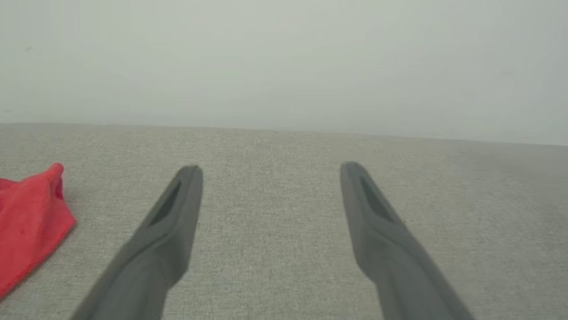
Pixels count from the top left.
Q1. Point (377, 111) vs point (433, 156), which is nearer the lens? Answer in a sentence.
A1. Pretty sure it's point (433, 156).

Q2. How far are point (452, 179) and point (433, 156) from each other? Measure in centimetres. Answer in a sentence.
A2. They're about 5.8 cm apart.

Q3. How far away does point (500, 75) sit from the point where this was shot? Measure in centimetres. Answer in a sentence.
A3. The camera is 66.7 cm from point (500, 75).

